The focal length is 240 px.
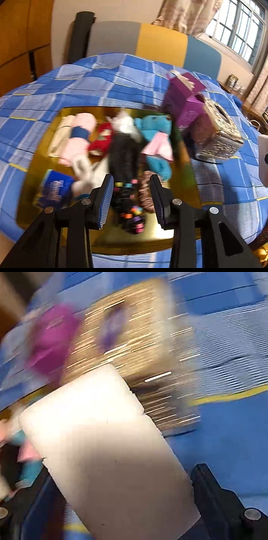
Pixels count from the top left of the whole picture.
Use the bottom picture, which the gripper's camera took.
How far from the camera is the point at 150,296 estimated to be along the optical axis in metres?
0.234

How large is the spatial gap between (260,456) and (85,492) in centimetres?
17.0

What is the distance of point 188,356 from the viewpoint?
24.2 centimetres

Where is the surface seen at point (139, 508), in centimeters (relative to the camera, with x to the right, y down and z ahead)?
(0.3, 4.7, 10.2)

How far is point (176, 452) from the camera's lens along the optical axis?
0.797 ft

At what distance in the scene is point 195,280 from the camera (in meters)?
0.382

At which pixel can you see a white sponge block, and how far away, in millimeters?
(103, 453), 104 millimeters

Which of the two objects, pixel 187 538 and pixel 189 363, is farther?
pixel 189 363

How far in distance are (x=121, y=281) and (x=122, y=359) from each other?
0.434 m

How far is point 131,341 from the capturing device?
8.12 inches

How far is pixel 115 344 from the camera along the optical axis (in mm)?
215

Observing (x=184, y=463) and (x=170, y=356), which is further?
(x=184, y=463)

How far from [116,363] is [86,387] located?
0.301 feet

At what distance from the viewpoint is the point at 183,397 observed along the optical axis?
0.659 feet

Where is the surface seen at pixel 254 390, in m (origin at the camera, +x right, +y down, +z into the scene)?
(0.131, -0.017, 0.231)

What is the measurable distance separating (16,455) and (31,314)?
64.5 centimetres

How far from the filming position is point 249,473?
192 millimetres

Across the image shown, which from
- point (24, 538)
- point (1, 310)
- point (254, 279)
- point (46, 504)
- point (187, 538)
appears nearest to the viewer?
point (24, 538)
